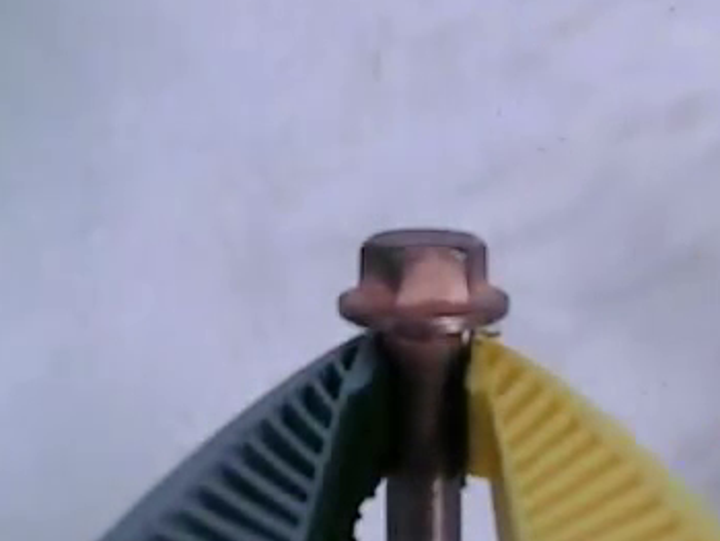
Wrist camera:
Operator: Find the distance between pixel (379, 101) and the camera.
Robot: 24.9 centimeters
Operator: What's the 3D distance pixel (42, 525) to pixel (494, 217)?
Robot: 15.5 centimeters
Operator: How far is pixel (714, 346) located from pixel (134, 256)?
Robot: 16.5 centimeters
Operator: Is distance camera to pixel (714, 346) smaller than 10 centimeters?
Robot: nope
Operator: What's the depth of pixel (515, 249) in this frame?
Robot: 25.7 centimeters
Operator: How far is it from pixel (515, 249) over to pixel (379, 101)?
Robot: 5.6 centimeters
